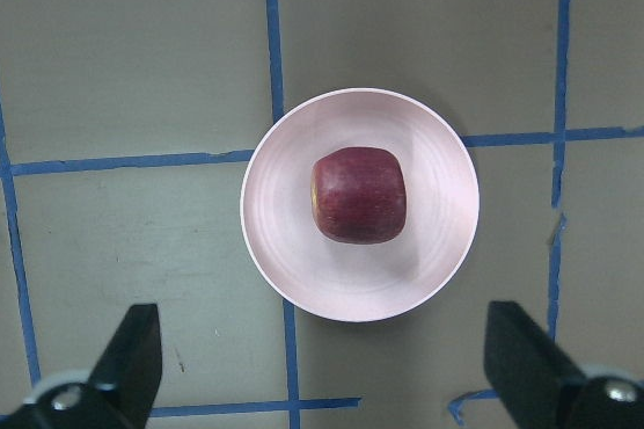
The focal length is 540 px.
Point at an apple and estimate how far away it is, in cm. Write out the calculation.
Position in the image: (359, 198)
Endpoints: (359, 147), (359, 242)
Size in the image = 242 - 147 = 95 px
True size ≈ 7.2 cm
Depth = focal length × true size / size in the image = 540 × 7.2 / 95 = 40.9 cm
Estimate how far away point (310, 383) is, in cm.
50.7
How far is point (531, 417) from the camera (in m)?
0.119
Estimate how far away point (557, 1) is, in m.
0.447
